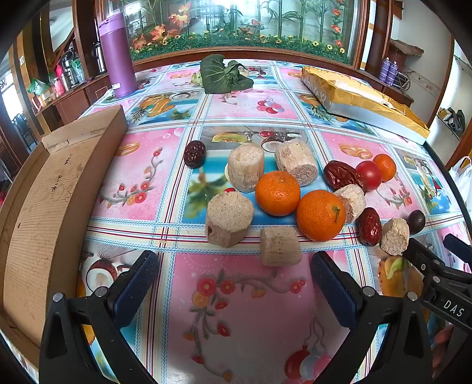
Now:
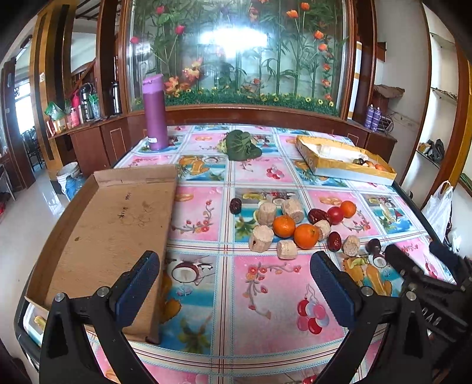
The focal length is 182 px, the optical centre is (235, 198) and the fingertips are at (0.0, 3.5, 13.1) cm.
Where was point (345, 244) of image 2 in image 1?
[386, 235]
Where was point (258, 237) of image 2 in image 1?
[217, 222]
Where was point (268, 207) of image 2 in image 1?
[247, 154]
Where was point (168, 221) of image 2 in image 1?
[92, 189]
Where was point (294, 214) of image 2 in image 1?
[299, 168]
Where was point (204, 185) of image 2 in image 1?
[159, 128]
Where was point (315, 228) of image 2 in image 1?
[339, 200]
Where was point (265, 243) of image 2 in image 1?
[231, 233]
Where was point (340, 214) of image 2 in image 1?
[376, 175]
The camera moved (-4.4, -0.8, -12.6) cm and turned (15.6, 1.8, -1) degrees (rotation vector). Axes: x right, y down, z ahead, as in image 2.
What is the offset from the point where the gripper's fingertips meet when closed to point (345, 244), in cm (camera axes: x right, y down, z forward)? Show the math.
Match in image 1: (386, 235)
Lens distortion: large, but it has little effect on this depth
Corrected for the turn = (386, 235) rotated by (-15.6, -1.8, 1) degrees = (390, 292)
Disparity in y = 292 - 244 = 48 px
Pixels from centre = 292 - 198 = 94 px
Depth = (focal length · move down - pixels from centre · move ahead) / disparity = (182 · (-0.8) - 94 · (-12.6)) / 48 = (-145.6 - (-1184.4)) / 48 = 1038.8 / 48 = 21.6 cm
Right of the camera ≈ 15.5 cm
Down from the camera ≈ 6.4 cm
From the fingertips = (right, down, depth) - fingertips = (15.5, 6.4, 21.6) - (0.0, 3.5, 13.1) = (15.5, 2.9, 8.5) cm
Between the fingers? no
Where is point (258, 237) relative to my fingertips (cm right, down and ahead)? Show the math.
Match in image 1: (217, 222)
Lens distortion: small
Corrected for the turn = (217, 222) rotated by (-15.6, -1.8, 1) degrees = (209, 275)
Disparity in x = 209 - 258 = -49 px
Pixels from centre = 209 - 235 = -26 px
Depth = (focal length · move right - pixels from centre · move ahead) / disparity = (182 · (-4.4) - (-26) · (-12.6)) / (-49) = (-800.8 - 327.6) / (-49) = -1128.4 / (-49) = 23.0 cm
Right of the camera ≈ 3.1 cm
Down from the camera ≈ 5.1 cm
From the fingertips = (right, down, depth) - fingertips = (3.1, 5.1, 23.0) - (0.0, 3.5, 13.1) = (3.1, 1.6, 9.9) cm
Between the fingers? no
